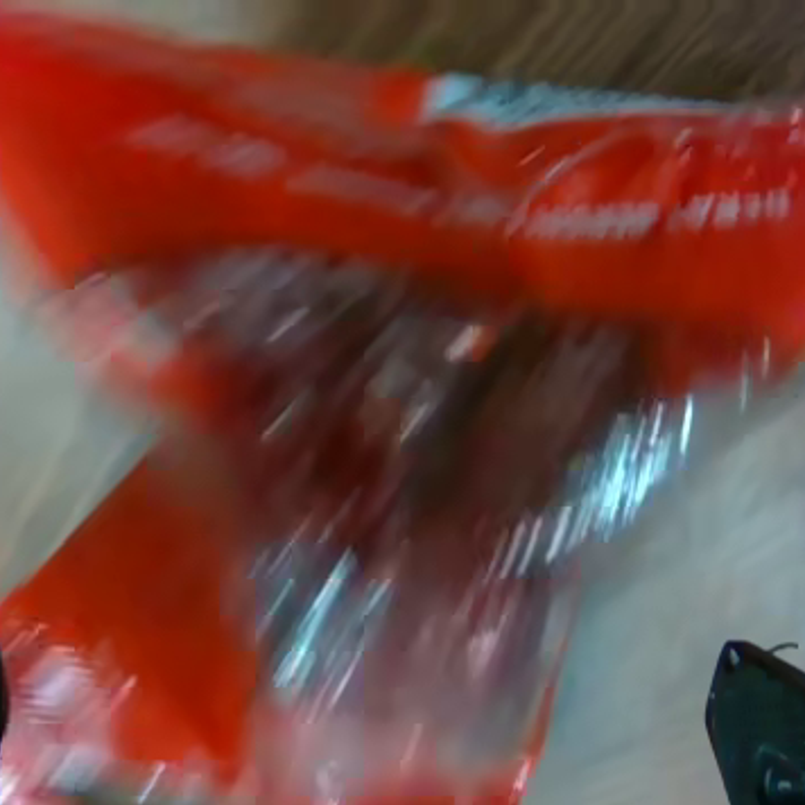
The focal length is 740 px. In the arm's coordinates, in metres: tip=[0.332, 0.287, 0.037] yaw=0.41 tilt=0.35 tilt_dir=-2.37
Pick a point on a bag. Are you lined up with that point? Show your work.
Bag: at (387, 408)
Where the gripper would land: (429, 499)
Error right in the picture ≈ -0.007 m
Error up in the picture ≈ 0.017 m
Picture right, in the arm's axes = (cos(yaw), sin(yaw)) = (cos(0.41), sin(0.41)) = (0.917, 0.399)
Picture up, in the arm's axes = (-sin(yaw), cos(yaw)) = (-0.399, 0.917)
Move = error right · picture right + error up · picture up = -0.007 · (0.917, 0.399) + 0.017 · (-0.399, 0.917) = (-0.013, 0.013) m
Goal = tip + move = (0.332, 0.287) + (-0.013, 0.013) = (0.319, 0.300) m
Distance to move = √((-0.013)² + 0.013²) = 0.018 m
Lined up (within 0.02 m)? 0.018 < 0.02, so yes
